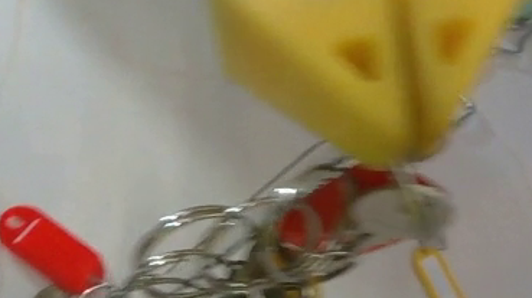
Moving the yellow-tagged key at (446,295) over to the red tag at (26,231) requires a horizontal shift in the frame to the left.
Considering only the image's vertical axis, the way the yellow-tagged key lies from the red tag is down.
